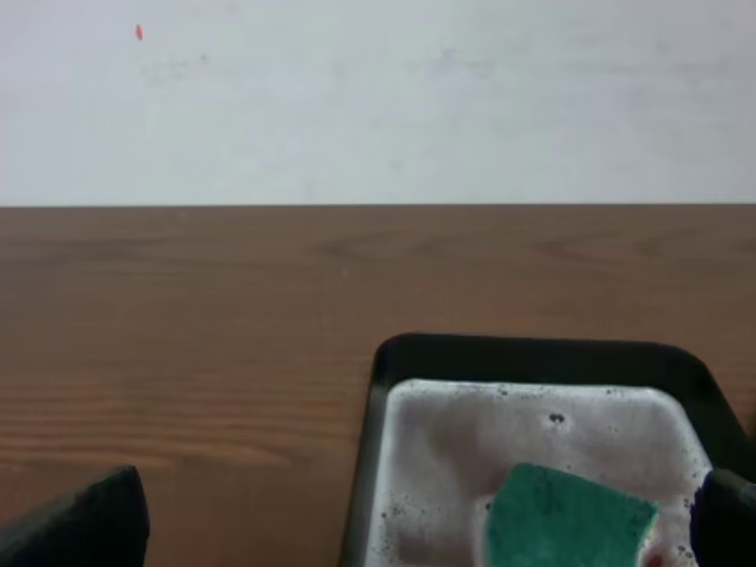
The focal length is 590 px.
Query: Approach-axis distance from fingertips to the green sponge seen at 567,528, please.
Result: 4.1 in or so.
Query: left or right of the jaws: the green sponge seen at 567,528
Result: Right, judging by the image.
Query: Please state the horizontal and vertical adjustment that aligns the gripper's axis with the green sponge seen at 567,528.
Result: You'd move 2.4 in to the right and 4.9 in down.
